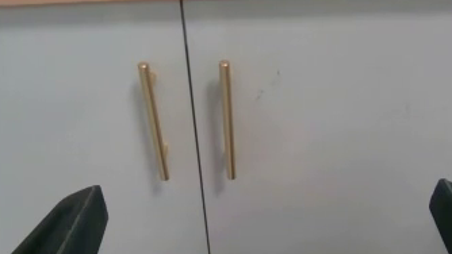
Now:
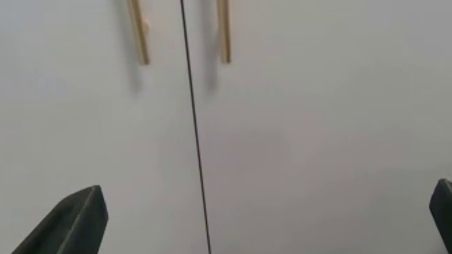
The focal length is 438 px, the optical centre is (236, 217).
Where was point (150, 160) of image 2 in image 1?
[167, 242]
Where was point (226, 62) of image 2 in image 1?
[232, 178]
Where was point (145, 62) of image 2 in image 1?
[165, 178]
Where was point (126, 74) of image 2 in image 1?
[148, 182]
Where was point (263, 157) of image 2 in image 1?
[262, 240]
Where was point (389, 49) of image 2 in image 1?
[366, 163]
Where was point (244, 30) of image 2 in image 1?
[246, 152]
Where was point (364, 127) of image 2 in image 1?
[348, 218]
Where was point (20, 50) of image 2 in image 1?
[62, 165]
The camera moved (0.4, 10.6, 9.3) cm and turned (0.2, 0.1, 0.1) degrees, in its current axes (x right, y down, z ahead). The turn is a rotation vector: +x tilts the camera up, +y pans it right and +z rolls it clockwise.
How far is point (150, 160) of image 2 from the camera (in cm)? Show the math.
Same point in image 1: (167, 242)
Lens distortion: small
With the camera's turn undone = (167, 242) rotated by (-0.2, -0.1, -0.1) degrees = (166, 244)
Shift in y = 244 - 160 = 84 px
Pixels from centre = 244 - 217 = 27 px
Depth = (focal length × move down - pixels from centre × move ahead) / shift = (438 × 10.6 - 27 × 9.3) / 84 = (4642.8 - 251.1) / 84 = 4391.7 / 84 = 52.3 cm
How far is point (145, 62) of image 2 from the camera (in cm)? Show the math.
Same point in image 1: (165, 178)
Lens distortion: small
With the camera's turn undone = (165, 178) rotated by (-0.2, -0.1, -0.1) degrees = (164, 180)
Shift in y = 180 - 62 = 118 px
Pixels from centre = 180 - 217 = -37 px
Depth = (focal length × move down - pixels from centre × move ahead) / shift = (438 × 10.6 - (-37) × 9.3) / 118 = (4642.8 - (-344.1)) / 118 = 4986.9 / 118 = 42.3 cm
